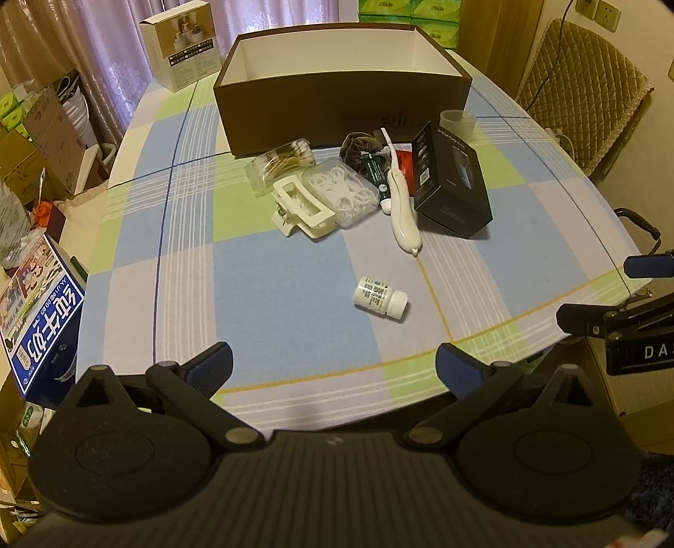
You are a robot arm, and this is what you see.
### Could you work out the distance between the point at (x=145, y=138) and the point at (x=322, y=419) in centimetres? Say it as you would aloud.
fifty-five centimetres

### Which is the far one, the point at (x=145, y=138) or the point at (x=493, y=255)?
the point at (x=145, y=138)

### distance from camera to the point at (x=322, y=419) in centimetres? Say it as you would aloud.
twenty-five centimetres

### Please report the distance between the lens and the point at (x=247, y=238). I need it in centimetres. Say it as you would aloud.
thirty-five centimetres

